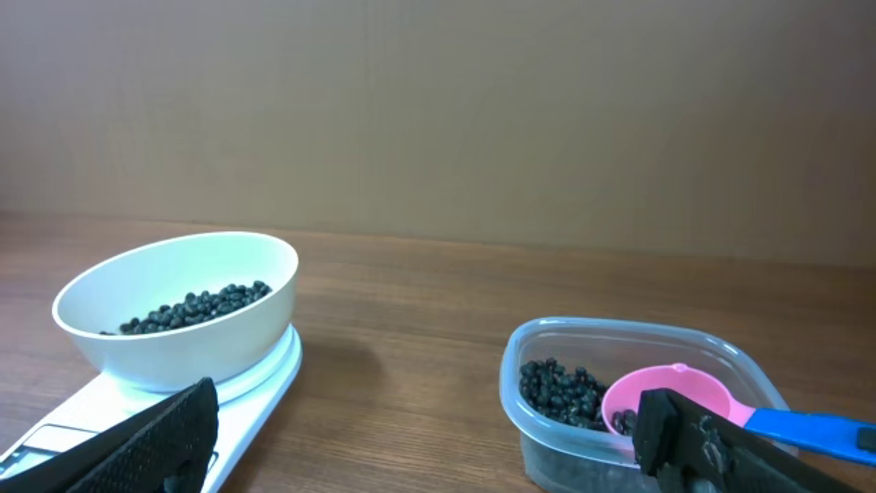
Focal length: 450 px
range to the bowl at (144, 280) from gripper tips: 0.384 m.
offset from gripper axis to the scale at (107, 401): Left: 0.241 m / down: 0.168 m.
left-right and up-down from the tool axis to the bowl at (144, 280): Left: 0.254 m / down: 0.116 m.
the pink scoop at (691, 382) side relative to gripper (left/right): Right.
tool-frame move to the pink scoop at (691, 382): Right: 0.161 m / down: 0.121 m / forward: 0.144 m.
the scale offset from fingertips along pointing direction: 0.173 m.
